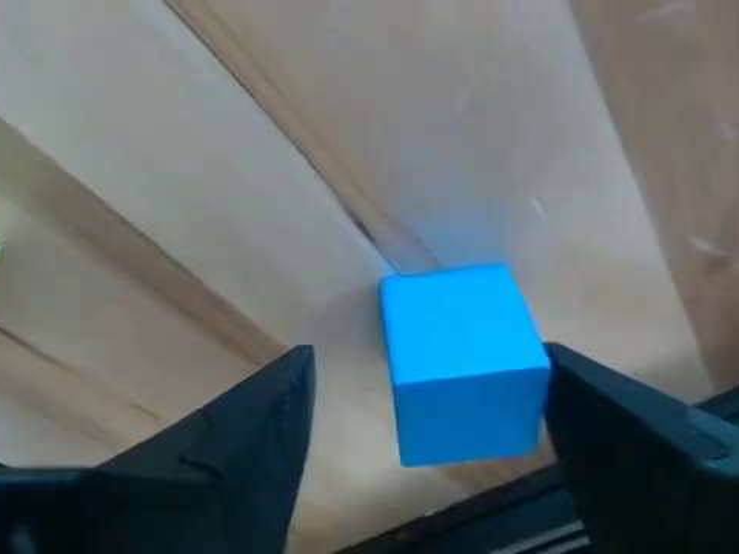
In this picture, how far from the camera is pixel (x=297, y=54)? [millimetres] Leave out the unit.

83

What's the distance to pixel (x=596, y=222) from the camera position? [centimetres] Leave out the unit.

10.9

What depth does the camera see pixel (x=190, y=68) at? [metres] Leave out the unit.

0.084

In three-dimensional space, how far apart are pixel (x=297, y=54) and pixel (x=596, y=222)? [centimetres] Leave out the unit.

7.2

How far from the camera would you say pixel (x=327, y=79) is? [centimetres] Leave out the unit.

8.6

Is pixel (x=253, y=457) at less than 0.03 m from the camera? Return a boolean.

False

